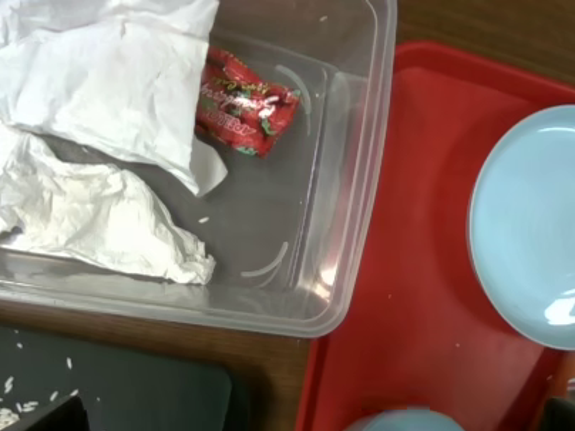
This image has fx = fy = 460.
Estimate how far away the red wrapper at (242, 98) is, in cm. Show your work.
Physical span: about 4.8 cm
Edge pixels: (222, 141), (255, 74)
Span in the image = sqrt((255 - 222)^2 + (141 - 74)^2) = 75 px
Depth = focal length * physical span / span in the image = 460 * 4.8 / 75 = 29.4 cm
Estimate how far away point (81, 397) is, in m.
0.295
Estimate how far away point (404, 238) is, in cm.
34.0
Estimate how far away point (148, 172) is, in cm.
29.6
